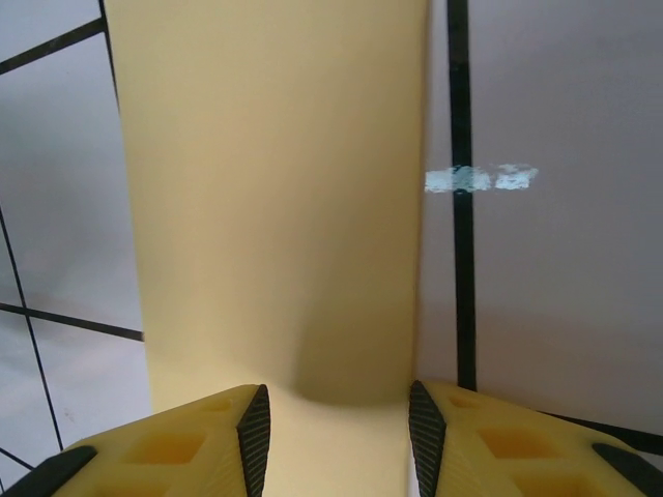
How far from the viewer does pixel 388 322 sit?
0.094m

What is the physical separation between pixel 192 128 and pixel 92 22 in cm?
4.9

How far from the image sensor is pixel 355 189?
0.090 metres

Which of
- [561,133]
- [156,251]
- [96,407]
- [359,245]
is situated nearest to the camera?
[561,133]

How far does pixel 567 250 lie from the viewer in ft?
0.237

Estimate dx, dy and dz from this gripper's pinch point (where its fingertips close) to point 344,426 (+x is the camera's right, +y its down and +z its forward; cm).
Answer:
(0.1, 1.1, 1.4)

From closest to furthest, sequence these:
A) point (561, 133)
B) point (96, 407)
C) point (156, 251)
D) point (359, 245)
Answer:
point (561, 133)
point (359, 245)
point (156, 251)
point (96, 407)

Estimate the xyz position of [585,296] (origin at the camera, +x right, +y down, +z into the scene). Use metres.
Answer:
(0.045, 0.008, 0.072)

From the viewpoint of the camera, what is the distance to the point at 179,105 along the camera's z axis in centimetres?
11.0

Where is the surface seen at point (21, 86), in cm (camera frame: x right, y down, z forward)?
(-11.3, -6.0, 14.7)

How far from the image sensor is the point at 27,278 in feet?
0.591

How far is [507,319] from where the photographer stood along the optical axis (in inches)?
3.16

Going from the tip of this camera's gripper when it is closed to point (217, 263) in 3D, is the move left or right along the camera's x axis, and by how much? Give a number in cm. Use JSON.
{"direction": "left", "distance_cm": 3.5}

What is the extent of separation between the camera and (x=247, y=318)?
0.382ft

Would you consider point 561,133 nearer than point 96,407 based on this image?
Yes

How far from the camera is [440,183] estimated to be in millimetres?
81

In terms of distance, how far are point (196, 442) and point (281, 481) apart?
6.9 centimetres

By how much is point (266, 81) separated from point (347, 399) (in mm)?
81

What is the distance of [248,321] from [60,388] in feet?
0.438

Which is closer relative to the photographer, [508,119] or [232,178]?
[508,119]

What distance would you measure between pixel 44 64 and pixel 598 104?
163 mm

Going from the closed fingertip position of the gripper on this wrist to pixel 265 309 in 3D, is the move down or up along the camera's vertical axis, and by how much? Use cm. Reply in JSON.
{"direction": "up", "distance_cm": 1.9}

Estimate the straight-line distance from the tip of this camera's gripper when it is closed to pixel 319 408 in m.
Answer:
0.020

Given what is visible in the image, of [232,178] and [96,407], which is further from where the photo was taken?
[96,407]

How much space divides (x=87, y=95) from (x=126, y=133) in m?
0.021

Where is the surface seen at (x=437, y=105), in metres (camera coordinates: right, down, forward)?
(0.020, -0.028, 0.077)

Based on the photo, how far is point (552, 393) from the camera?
79 millimetres
